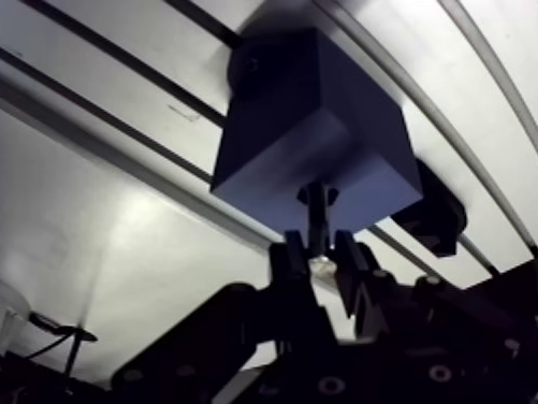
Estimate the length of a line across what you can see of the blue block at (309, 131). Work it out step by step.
Physical size: about 10.0 cm
Opposite edges: (221, 137), (404, 125)
Size in pixels = sqrt((404 - 221)^2 + (137 - 125)^2) = 183 px
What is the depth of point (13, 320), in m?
0.487
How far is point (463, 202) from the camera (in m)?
0.287
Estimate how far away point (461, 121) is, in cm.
22.9
